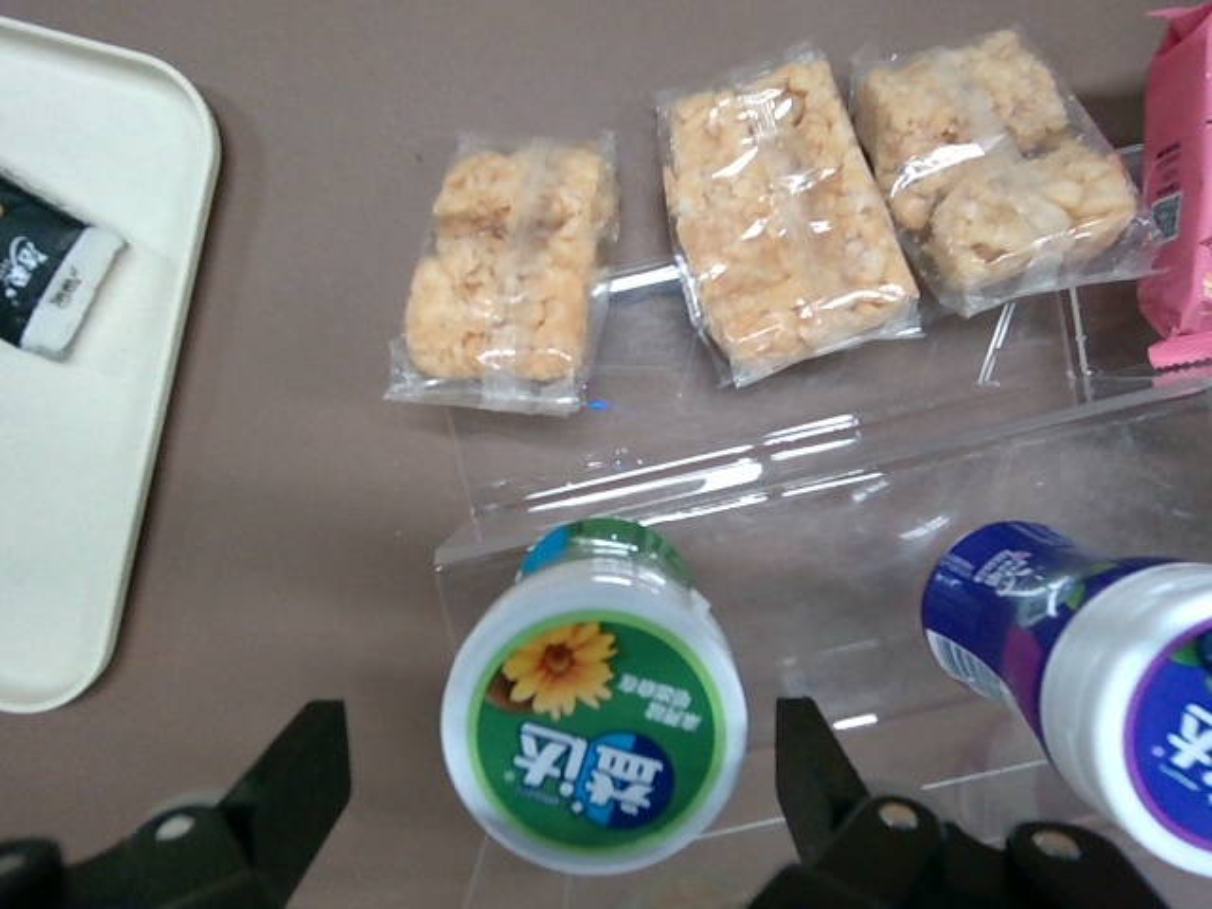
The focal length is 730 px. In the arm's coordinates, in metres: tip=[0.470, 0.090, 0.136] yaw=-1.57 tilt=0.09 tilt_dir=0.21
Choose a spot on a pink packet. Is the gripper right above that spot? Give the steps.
Pink packet: at (1176, 294)
Spot straight below the gripper: (568, 706)
Error right in the picture ≈ 0.194 m
Error up in the picture ≈ 0.098 m
Picture right, in the arm's axes = (cos(yaw), sin(yaw)) = (cos(-1.57), sin(-1.57)) = (0.001, -1.000)
Picture up, in the arm's axes = (-sin(yaw), cos(yaw)) = (1.000, 0.001)
Move = error right × picture right + error up × picture up = 0.194 × (0.001, -1.000) + 0.098 × (1.000, 0.001) = (0.098, -0.194) m
New position = tip + move = (0.470, 0.090) + (0.098, -0.194) = (0.568, -0.104) m
Length of the move = √(0.098² + (-0.194)²) = 0.217 m
Lined up (within 0.02 m)? 0.217 ≥ 0.02, so no
